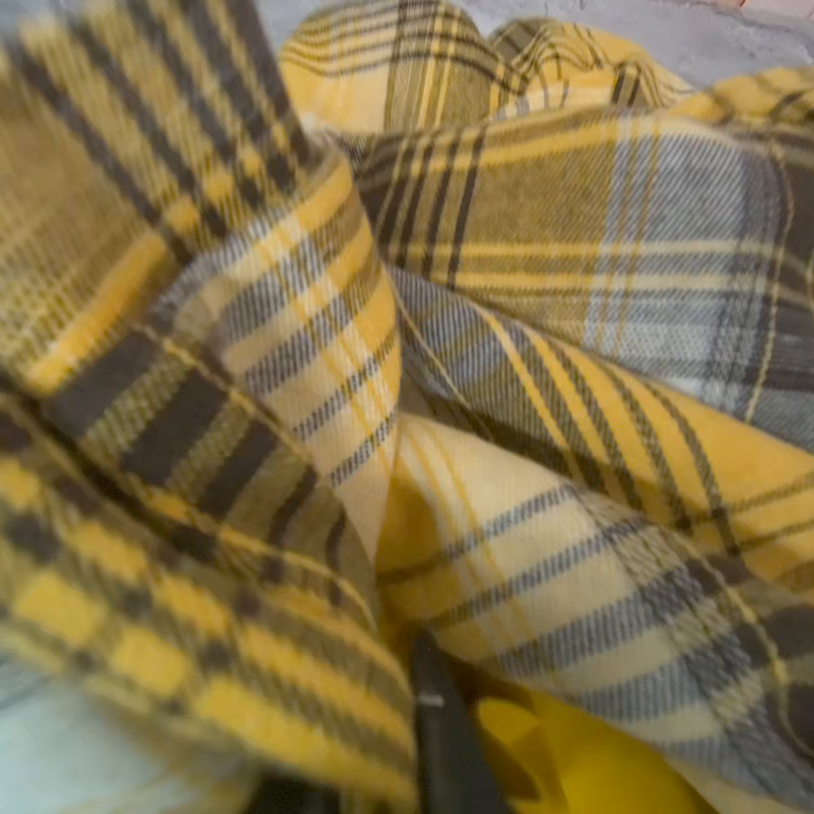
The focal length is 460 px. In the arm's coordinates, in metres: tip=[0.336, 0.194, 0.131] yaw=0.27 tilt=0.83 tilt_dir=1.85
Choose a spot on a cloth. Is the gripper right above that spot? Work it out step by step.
Cloth: pixel (513, 346)
Going straight down, the gripper lands at: (373, 660)
Offset right in the picture ≈ 0.033 m
Offset up in the picture ≈ 0.062 m
Picture right, in the arm's axes = (cos(yaw), sin(yaw)) = (cos(0.27), sin(0.27)) = (0.964, 0.267)
Picture up, in the arm's axes = (-sin(yaw), cos(yaw)) = (-0.267, 0.964)
Move = offset right × picture right + offset up × picture up = 0.033 × (0.964, 0.267) + 0.062 × (-0.267, 0.964) = (0.015, 0.069) m
New position = tip + move = (0.336, 0.194) + (0.015, 0.069) = (0.351, 0.263) m
Length of the move = √(0.015² + 0.069²) = 0.071 m
Lined up (within 0.02 m)? 0.071 ≥ 0.02, so no
